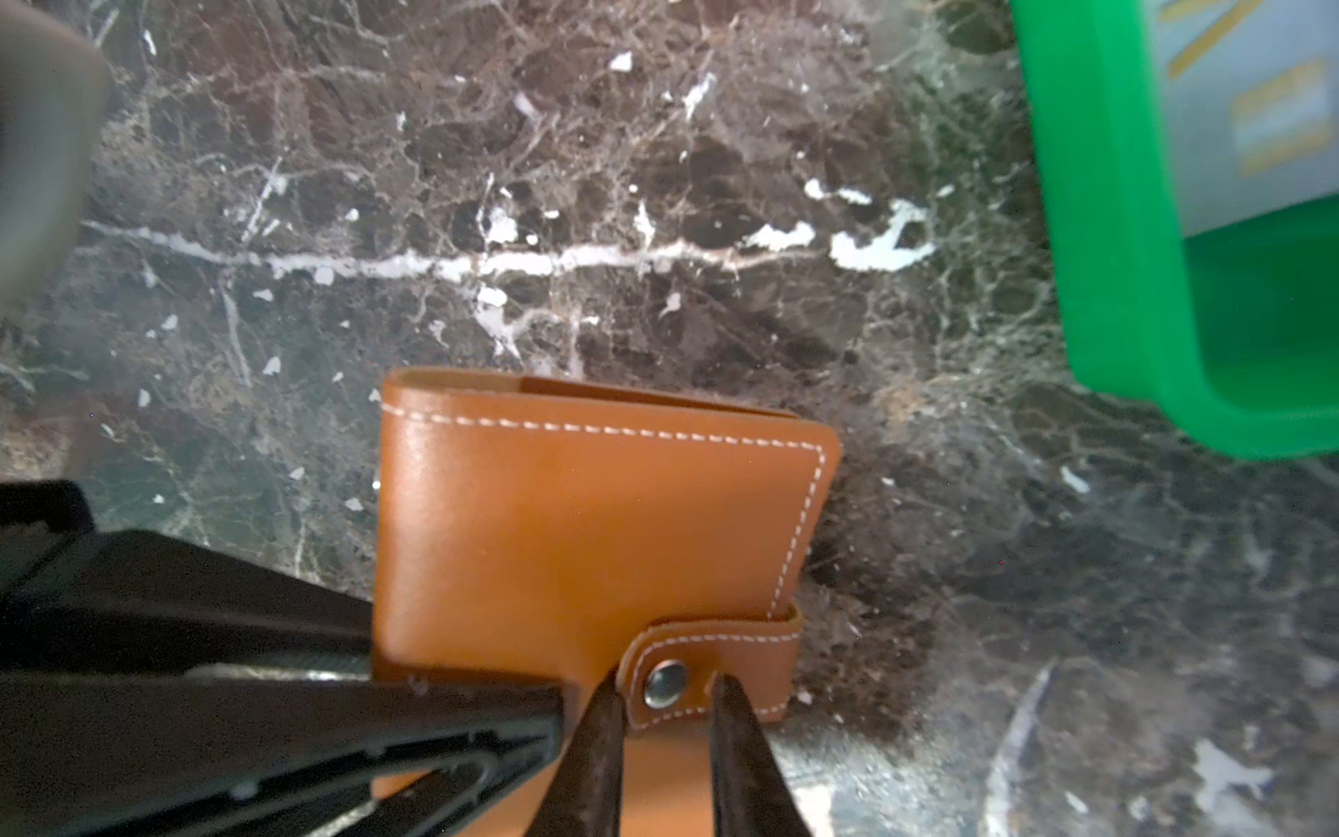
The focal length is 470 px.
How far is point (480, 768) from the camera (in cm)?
8.4
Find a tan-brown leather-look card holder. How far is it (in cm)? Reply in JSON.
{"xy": [597, 521], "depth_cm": 7.6}
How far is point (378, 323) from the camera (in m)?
0.146
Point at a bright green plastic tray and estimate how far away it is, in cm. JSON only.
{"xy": [1188, 347], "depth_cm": 5.9}
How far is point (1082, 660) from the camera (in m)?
0.097
